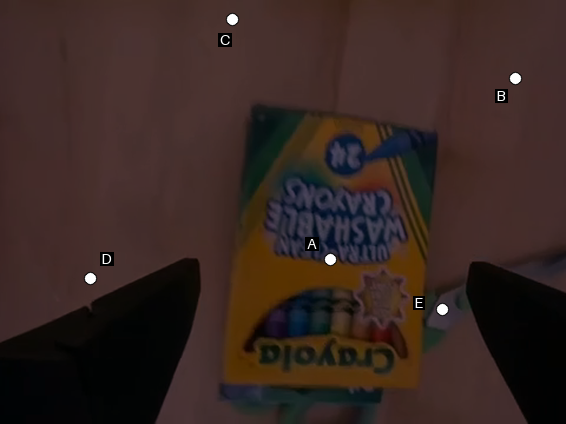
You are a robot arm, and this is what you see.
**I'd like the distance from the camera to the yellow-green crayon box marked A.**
~0.150 m.

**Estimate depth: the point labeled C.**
~0.161 m.

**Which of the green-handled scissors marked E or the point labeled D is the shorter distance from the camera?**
The point labeled D.

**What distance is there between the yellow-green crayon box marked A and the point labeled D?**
~0.104 m.

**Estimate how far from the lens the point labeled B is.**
~0.184 m.

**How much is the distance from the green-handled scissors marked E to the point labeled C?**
~0.172 m.

